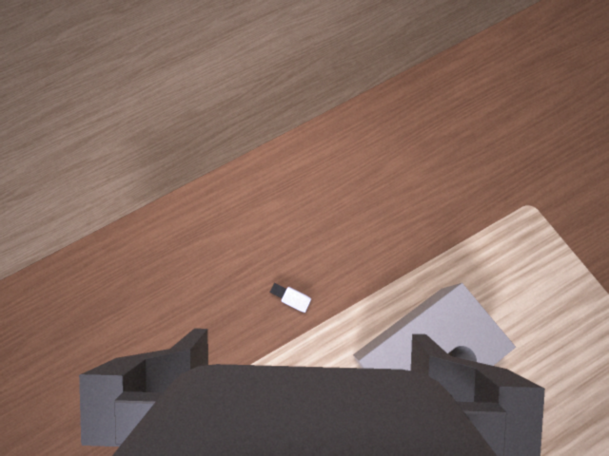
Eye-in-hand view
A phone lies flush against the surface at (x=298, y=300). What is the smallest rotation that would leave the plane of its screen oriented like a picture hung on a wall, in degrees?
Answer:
90°.
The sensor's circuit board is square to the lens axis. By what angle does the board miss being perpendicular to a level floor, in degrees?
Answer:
73°.
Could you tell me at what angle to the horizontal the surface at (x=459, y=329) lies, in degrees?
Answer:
0°.
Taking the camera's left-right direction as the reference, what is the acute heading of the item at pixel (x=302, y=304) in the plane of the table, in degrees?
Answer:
26°.
